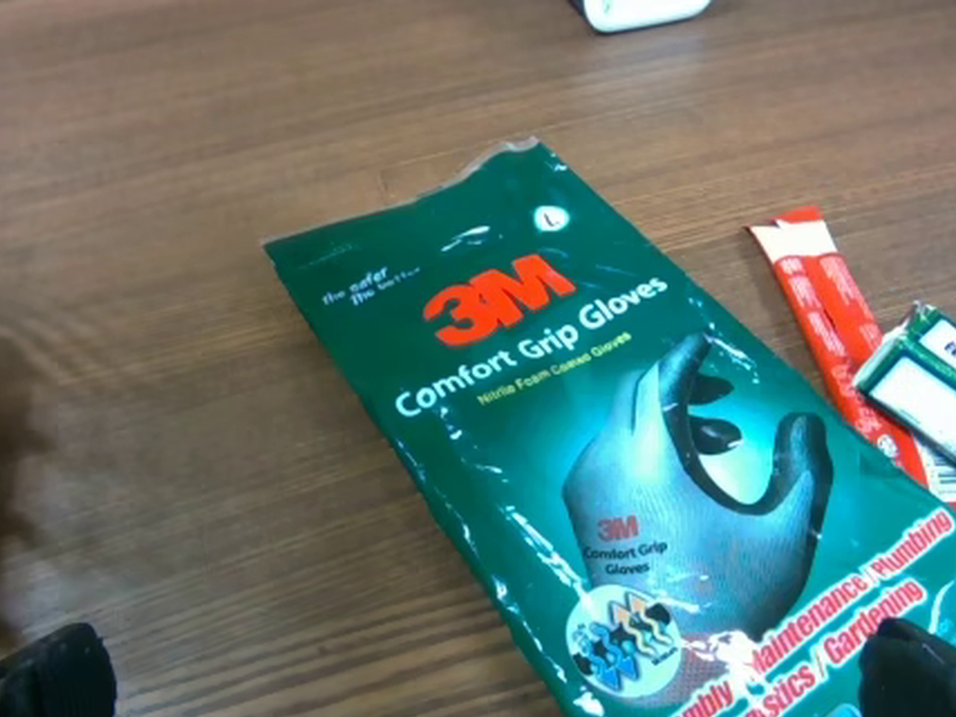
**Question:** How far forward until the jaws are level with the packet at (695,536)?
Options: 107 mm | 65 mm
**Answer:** 107 mm

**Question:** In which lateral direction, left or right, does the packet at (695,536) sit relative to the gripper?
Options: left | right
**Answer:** right

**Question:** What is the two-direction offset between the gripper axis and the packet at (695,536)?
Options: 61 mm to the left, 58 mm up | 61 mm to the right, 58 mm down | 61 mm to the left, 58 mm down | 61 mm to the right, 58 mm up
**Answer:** 61 mm to the right, 58 mm down

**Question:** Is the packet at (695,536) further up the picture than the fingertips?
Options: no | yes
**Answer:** yes

